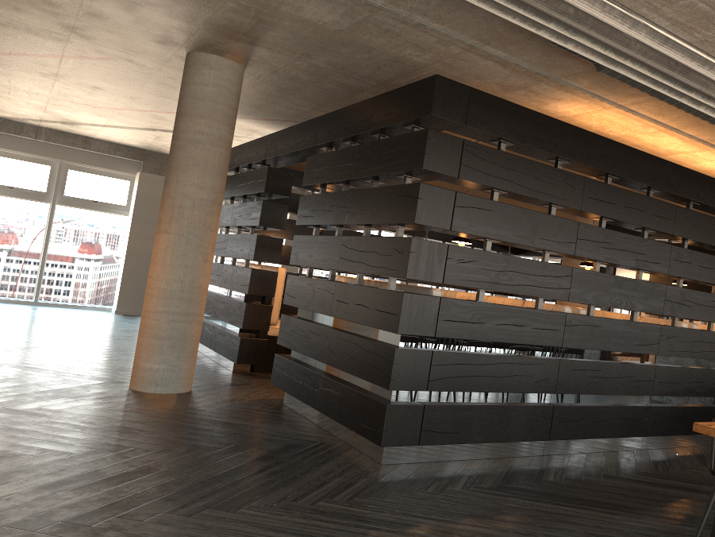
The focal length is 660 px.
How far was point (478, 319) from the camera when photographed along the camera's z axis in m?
4.91

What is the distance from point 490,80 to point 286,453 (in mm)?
3382

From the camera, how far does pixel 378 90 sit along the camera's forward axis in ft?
22.0

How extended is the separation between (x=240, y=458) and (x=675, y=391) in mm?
3900

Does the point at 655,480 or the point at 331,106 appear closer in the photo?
the point at 655,480

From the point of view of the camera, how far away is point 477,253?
487 cm

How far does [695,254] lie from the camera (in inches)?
232

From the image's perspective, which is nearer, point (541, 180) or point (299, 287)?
point (541, 180)

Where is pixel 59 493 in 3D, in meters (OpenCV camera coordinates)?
(-1.40, 1.11, 3.85)

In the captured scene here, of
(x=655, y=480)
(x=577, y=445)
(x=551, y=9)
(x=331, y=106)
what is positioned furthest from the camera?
(x=331, y=106)

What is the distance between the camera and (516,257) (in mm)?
5018

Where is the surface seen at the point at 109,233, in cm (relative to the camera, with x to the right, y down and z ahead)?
(-445, -65, 1443)

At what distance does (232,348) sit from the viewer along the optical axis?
26.9 feet

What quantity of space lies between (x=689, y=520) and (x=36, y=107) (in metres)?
10.9

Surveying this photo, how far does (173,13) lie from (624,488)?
16.5 ft

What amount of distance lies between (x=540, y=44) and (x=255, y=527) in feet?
11.6

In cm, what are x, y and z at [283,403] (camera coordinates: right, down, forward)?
(-64, 125, 662)

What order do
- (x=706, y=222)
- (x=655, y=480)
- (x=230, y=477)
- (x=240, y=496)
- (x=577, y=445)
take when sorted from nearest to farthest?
(x=240, y=496), (x=230, y=477), (x=655, y=480), (x=577, y=445), (x=706, y=222)

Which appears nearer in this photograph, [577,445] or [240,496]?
[240,496]

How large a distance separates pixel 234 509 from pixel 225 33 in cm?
394

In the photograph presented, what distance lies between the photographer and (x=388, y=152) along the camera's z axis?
17.1 feet

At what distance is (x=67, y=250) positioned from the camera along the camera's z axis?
1418 cm

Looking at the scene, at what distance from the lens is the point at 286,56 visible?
624cm
